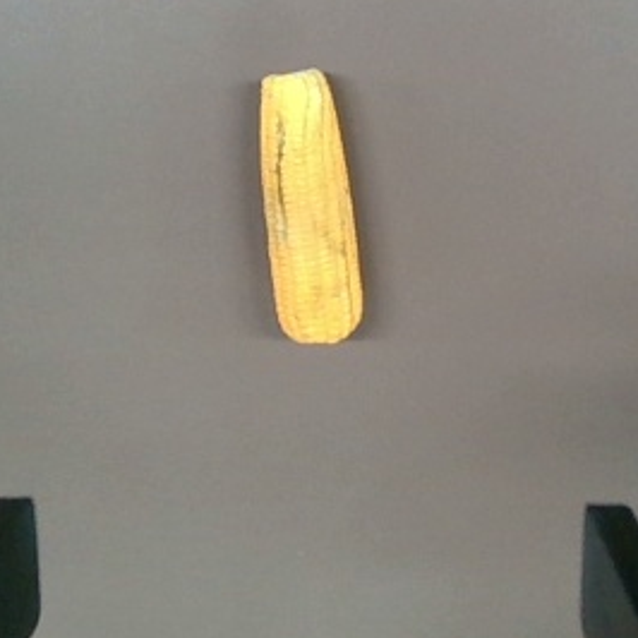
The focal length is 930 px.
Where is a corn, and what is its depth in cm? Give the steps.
Position in the image: (308, 197)
Endpoints: (292, 74), (323, 341)
Size in pixels = √((323 − 292)² + (341 − 74)²) = 269 px
Physical size ≈ 15.0 cm
Distance = focal length × physical size ÷ size in pixels = 930 × 15.0 ÷ 269 = 51.9 cm
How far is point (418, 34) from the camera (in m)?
0.538
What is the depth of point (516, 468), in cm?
57.7
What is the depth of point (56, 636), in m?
0.597
